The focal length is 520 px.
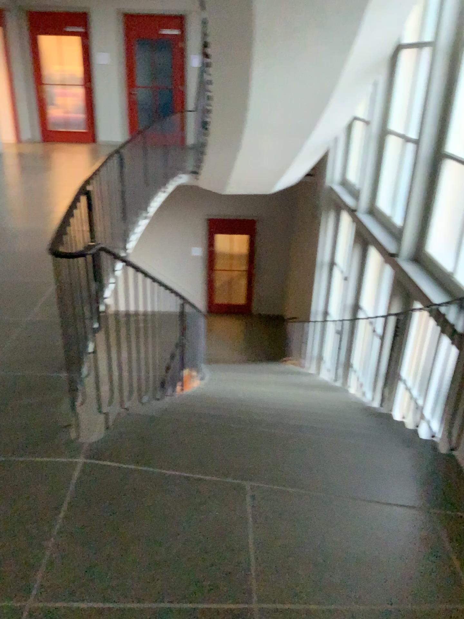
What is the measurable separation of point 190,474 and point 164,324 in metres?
1.26

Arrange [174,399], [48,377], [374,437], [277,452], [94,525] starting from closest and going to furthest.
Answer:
[94,525] < [277,452] < [374,437] < [48,377] < [174,399]

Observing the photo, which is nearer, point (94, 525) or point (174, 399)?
point (94, 525)

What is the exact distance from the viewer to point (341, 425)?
9.63ft

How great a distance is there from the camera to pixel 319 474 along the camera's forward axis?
2.22 meters

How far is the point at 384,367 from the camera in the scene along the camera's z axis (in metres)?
4.61

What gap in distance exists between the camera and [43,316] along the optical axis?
3.53 m

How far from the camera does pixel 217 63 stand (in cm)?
461

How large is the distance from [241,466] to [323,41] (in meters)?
3.32

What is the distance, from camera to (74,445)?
7.67 ft

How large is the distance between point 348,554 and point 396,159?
3.89 metres

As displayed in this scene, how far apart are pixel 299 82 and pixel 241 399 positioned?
112 inches

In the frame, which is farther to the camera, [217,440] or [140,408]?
[140,408]

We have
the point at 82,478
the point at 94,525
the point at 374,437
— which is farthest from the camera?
the point at 374,437

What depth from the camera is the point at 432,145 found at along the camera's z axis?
431 cm

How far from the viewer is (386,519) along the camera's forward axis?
2000mm

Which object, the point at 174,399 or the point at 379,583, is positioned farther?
the point at 174,399

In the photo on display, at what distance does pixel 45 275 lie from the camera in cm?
423

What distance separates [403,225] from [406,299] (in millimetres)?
681

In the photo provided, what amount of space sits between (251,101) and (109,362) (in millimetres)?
3183

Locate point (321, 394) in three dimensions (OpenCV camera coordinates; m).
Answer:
(0.76, 0.76, 4.32)

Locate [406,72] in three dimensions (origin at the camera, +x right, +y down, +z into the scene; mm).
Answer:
(1522, -2001, 4496)

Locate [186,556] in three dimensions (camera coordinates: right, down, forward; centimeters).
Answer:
(-16, 89, 182)
